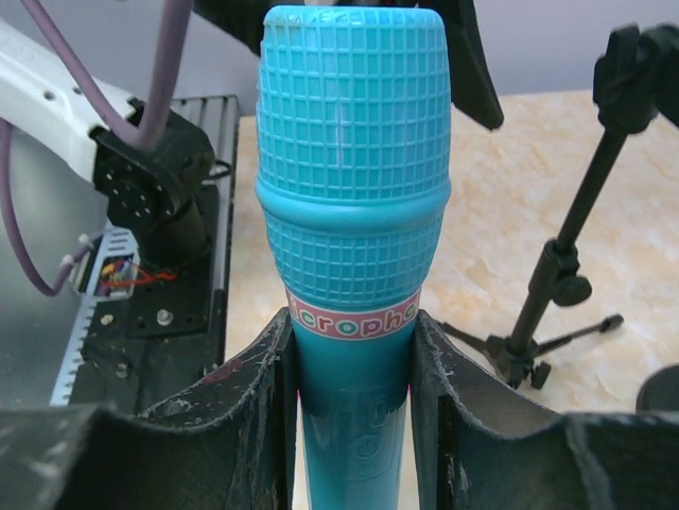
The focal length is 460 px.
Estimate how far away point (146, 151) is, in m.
0.35
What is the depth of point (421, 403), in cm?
11.0
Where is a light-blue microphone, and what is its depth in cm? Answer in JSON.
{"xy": [353, 66], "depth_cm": 8.1}
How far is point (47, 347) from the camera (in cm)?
39.1
